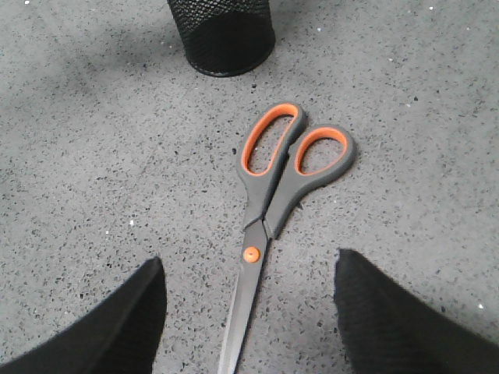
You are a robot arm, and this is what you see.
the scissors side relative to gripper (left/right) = Right
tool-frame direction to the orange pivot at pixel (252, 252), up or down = Down
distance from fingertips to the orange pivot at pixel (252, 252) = 0.118 metres
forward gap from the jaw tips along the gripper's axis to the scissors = 0.139 metres
